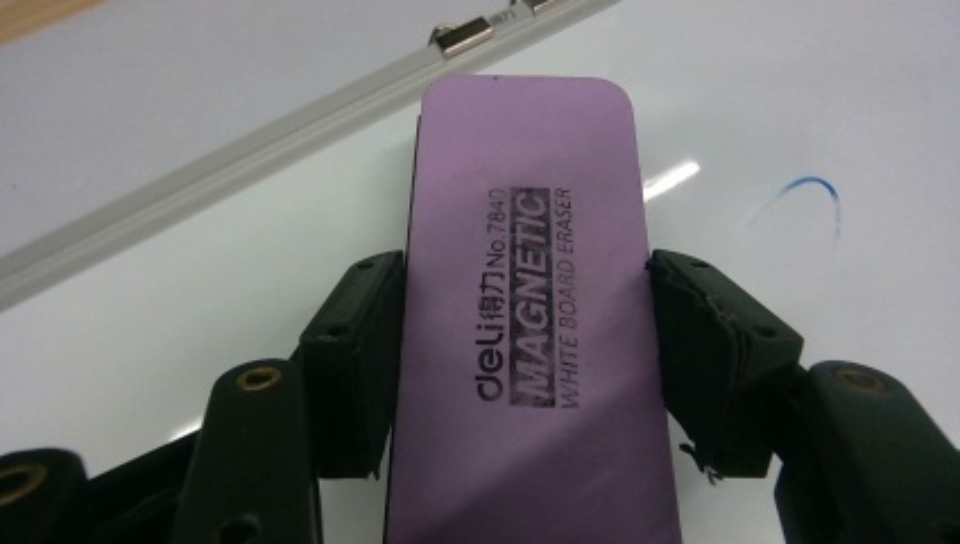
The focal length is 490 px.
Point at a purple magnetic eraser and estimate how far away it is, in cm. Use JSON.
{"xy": [530, 440], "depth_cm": 8.0}
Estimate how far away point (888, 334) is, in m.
0.12
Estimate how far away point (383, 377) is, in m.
0.08
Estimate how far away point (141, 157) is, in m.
0.17
